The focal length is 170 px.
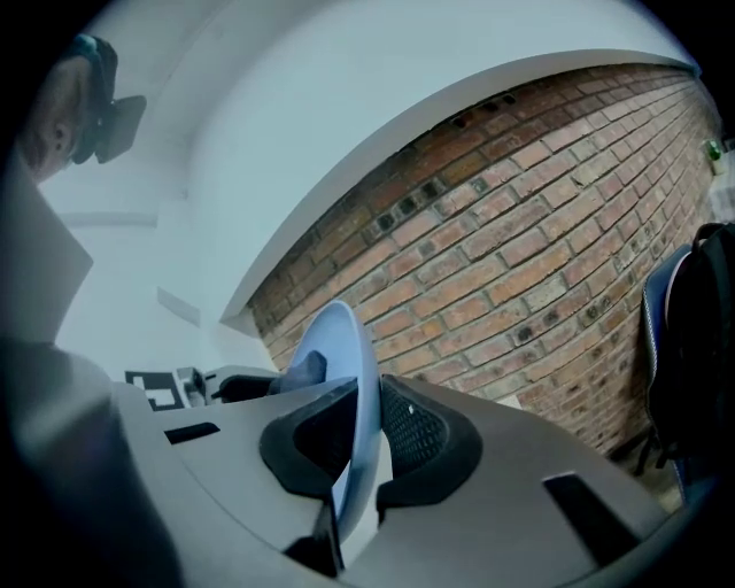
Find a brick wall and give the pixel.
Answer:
(551, 230)

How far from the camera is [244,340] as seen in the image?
673 millimetres

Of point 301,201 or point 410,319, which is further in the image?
point 410,319

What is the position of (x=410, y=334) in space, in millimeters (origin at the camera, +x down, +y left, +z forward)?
(110, -103, 440)

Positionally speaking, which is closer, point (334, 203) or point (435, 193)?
point (435, 193)

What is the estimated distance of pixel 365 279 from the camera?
18.65 inches

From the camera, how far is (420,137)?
35.4 cm

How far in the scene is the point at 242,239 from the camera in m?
0.420

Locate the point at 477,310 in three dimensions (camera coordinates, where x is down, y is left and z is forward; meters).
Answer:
(0.042, -0.246, 0.367)

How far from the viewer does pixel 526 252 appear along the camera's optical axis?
12.02 inches

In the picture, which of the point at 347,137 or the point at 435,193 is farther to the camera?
the point at 435,193

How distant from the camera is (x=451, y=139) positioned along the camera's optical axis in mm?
327

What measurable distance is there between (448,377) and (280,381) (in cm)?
40.1

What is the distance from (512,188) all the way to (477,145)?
0.139m

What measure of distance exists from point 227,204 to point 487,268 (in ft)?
2.455

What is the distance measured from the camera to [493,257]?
0.339m

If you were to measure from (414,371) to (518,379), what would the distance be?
0.913 feet

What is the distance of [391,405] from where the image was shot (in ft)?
0.302
